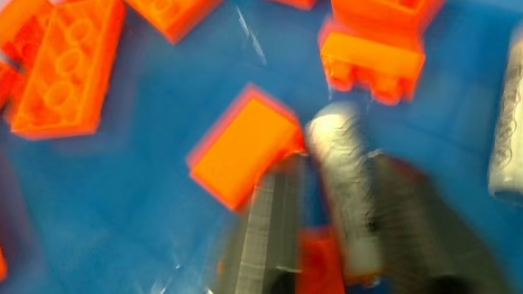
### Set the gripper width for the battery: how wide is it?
roughly 13 millimetres

